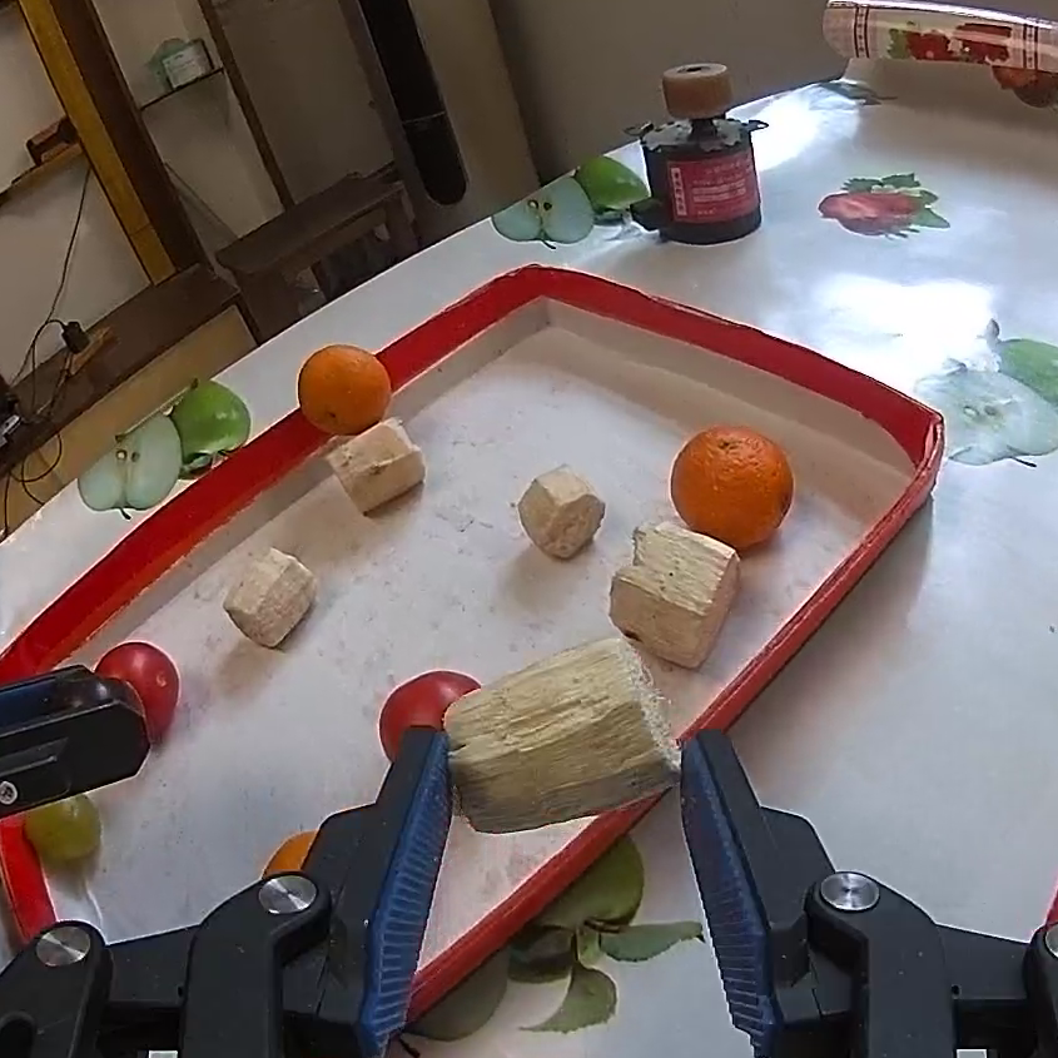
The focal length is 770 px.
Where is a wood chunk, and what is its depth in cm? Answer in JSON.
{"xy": [572, 735], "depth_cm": 11.7}
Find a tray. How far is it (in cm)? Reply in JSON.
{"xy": [544, 367], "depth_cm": 32.2}
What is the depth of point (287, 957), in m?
0.070
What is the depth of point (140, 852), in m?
0.203
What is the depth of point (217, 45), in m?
1.482
